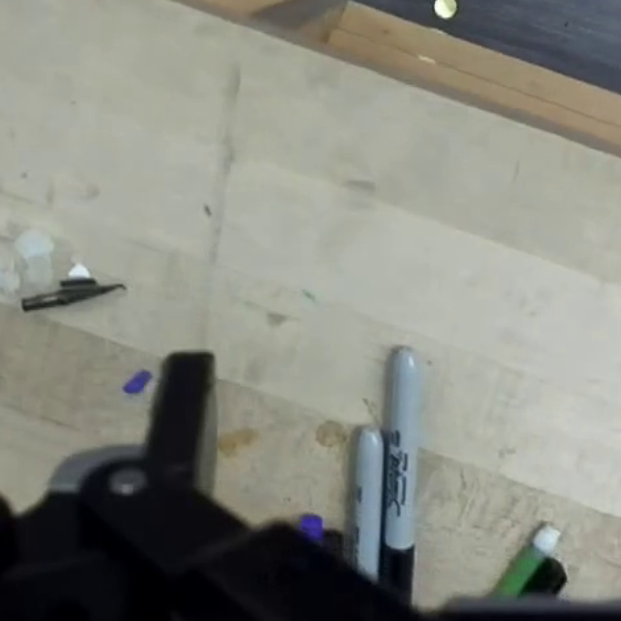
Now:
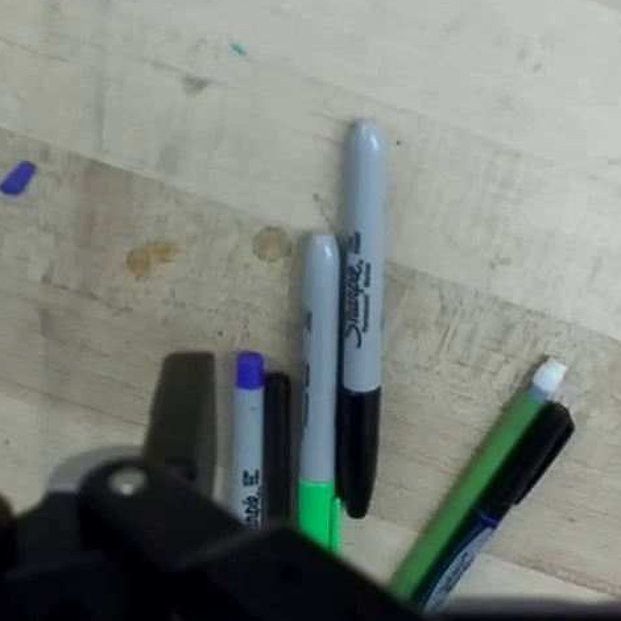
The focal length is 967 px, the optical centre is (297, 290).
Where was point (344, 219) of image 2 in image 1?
[387, 417]
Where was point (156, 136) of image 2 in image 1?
[245, 354]
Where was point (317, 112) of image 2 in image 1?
[367, 340]
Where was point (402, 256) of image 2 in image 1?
[432, 445]
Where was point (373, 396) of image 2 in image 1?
[408, 552]
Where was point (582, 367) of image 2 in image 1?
[572, 531]
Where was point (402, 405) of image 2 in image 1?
[431, 557]
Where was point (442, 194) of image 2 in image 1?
[462, 401]
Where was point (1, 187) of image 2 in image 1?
[125, 388]
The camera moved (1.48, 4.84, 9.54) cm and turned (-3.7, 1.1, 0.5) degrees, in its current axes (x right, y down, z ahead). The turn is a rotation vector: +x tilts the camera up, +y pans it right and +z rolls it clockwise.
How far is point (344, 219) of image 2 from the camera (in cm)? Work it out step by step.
Same point in image 1: (387, 417)
Lens distortion: small
Corrected for the turn = (387, 417) rotated by (3.7, -1.1, -0.5) degrees = (369, 353)
Parallax in y = 353 - 219 = 134 px
Pixels from centre = 353 - 290 = 63 px
Depth = (focal length · move down - pixels from centre · move ahead) / parallax = (967 · 4.84 - 63 · 9.54) / 134 = (4680.28 - 601.02) / 134 = 4079.26 / 134 = 30.4 cm
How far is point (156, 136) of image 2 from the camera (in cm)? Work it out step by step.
Same point in image 1: (245, 354)
Lens distortion: small
Corrected for the turn = (245, 354) rotated by (3.7, -1.1, -0.5) degrees = (227, 292)
Parallax in y = 292 - 136 = 156 px
Pixels from centre = 292 - 290 = 2 px
Depth = (focal length · move down - pixels from centre · move ahead) / parallax = (967 · 4.84 - 2 · 9.54) / 156 = (4680.28 - 19.08) / 156 = 4661.2 / 156 = 29.9 cm
